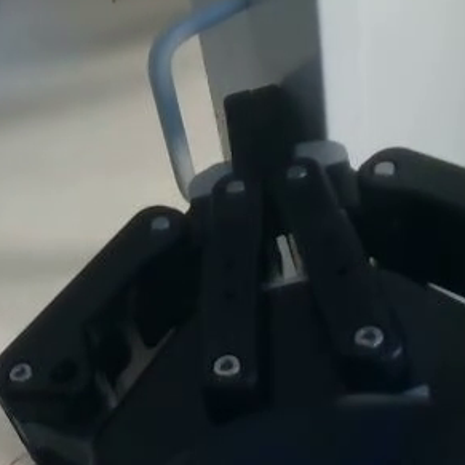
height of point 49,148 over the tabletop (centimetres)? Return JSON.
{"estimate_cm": 0}

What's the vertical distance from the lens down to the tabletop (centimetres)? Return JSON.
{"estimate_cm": 42}

